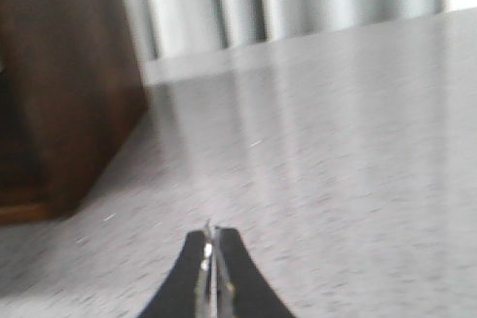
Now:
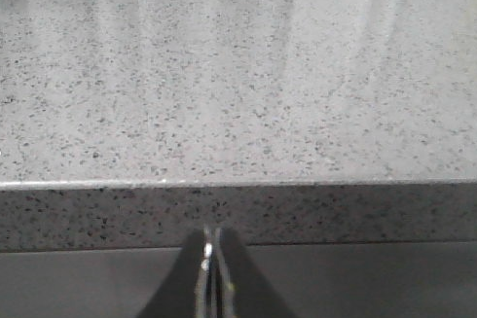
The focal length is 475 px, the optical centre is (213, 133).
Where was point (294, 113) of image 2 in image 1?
[470, 274]
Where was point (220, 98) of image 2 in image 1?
[387, 260]
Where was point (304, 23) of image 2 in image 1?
[463, 168]
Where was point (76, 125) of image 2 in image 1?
hidden
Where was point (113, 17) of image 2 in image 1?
[272, 178]
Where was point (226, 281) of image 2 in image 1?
on the gripper
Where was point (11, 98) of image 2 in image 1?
hidden
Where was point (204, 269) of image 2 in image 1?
on the gripper
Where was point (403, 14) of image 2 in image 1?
out of view
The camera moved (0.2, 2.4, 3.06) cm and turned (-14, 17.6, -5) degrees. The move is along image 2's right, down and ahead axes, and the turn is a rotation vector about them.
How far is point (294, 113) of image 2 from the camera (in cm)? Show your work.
Match in image 1: (470, 274)
Lens distortion: small
Without the rotation = (470, 274) rotated by (14, -17.6, 5) degrees = (291, 158)
Disparity in y = 158 - 113 = 45 px
Pixels from centre = 158 - 133 = 25 px
Depth = (focal length · move down - pixels from centre · move ahead) / disparity = (475 · 2.4 - 25 · 3.06) / 45 = (1140 - 76.5) / 45 = 1063.5 / 45 = 23.6 cm
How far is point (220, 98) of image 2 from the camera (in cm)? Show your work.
Match in image 1: (387, 260)
Lens distortion: small
Without the rotation = (387, 260) rotated by (14, -17.6, 5) degrees = (225, 144)
Disparity in y = 144 - 98 = 46 px
Pixels from centre = 144 - 133 = 11 px
Depth = (focal length · move down - pixels from centre · move ahead) / disparity = (475 · 2.4 - 11 · 3.06) / 46 = (1140 - 33.66) / 46 = 1106.34 / 46 = 24.1 cm
